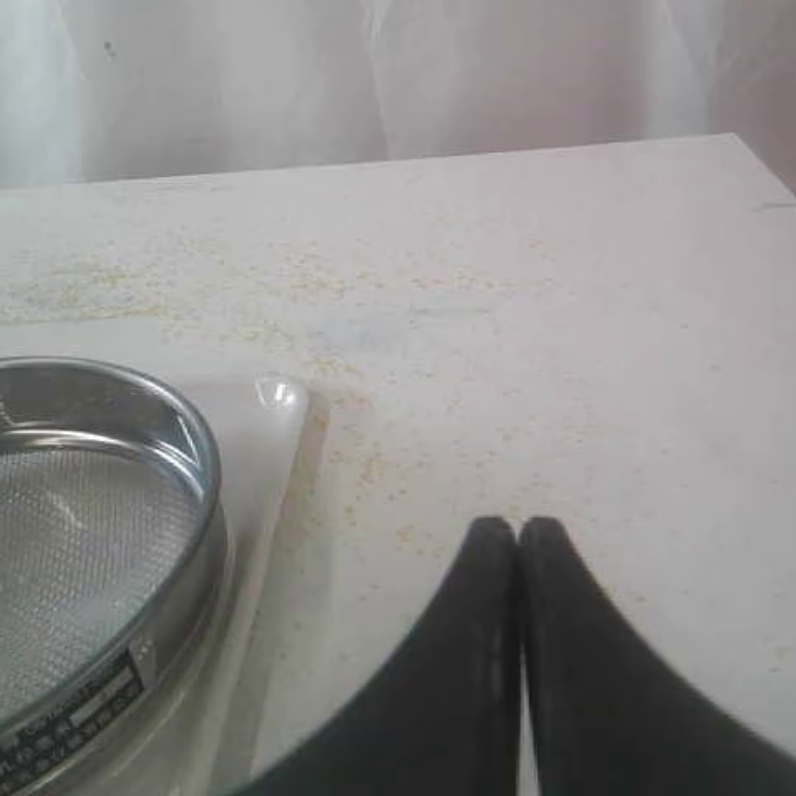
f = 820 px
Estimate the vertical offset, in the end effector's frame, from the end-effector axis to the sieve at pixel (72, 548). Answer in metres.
down: 0.118 m
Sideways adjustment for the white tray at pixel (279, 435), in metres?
left: 0.109 m
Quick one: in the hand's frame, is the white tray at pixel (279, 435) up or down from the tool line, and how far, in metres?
down: 0.101 m
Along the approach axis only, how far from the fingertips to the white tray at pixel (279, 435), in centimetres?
about 27.1 cm
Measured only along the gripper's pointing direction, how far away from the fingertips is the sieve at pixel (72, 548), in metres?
about 0.197 m
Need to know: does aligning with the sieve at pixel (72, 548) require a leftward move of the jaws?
yes
